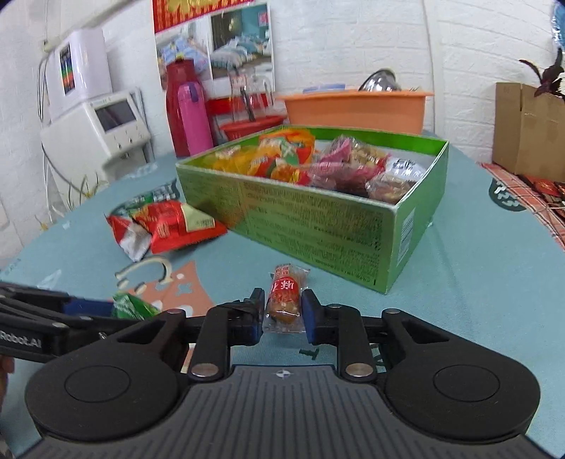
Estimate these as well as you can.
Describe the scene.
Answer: A black gripper reaches over a blue-grey tabletop towards a small item in a clear and reddish-orange wrapper. Behind it is a green box full of colourful packets, with a red packet lying to its left. Further back are a red bottle, a pink bottle, an orange container, white equipment, a cardboard box and a white brick wall with pictures.
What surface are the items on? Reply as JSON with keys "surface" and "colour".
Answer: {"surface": "tabletop", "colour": "blue-grey"}
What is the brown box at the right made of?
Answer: Cardboard, it seems.
From where the camera sits, does the spot at (185, 52) lie nearer than the spot at (394, 144)? (Y/N)
Answer: N
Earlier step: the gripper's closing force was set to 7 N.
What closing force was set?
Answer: The closing force was set to 7 N.
Guess how far the small red snack at (285, 296) is from the lens. (Unit: inches) Roughly is fine. Reply in plain English.
Answer: Seen from the camera, the small red snack at (285, 296) lies at a depth of 5 inches.
